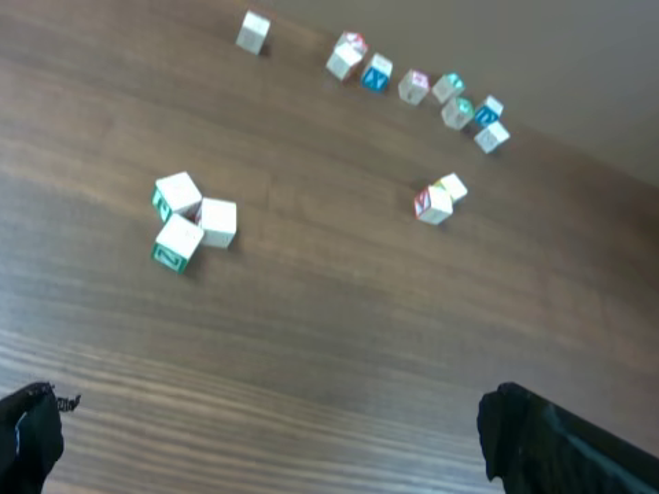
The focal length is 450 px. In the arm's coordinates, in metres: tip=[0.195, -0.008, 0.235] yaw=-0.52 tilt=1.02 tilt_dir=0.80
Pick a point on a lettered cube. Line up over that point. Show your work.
Lettered cube: at (177, 240)
Going straight down, the gripper lands at: (137, 469)
Error right in the image ≈ 0.003 m
Error up in the image ≈ 0.162 m
Image right, in the arm's axes = (cos(yaw), sin(yaw)) = (cos(-0.52), sin(-0.52)) = (0.868, -0.497)
Image up, in the arm's axes = (-sin(yaw), cos(yaw)) = (0.497, 0.868)
Move = error right × image right + error up × image up = 0.003 × (0.868, -0.497) + 0.162 × (0.497, 0.868) = (0.083, 0.139) m
New position = tip + move = (0.195, -0.008) + (0.083, 0.139) = (0.278, 0.131) m
Length of the move = √(0.083² + 0.139²) = 0.162 m
Lined up to begin with (within 0.02 m)? 0.162 ≥ 0.02, so no
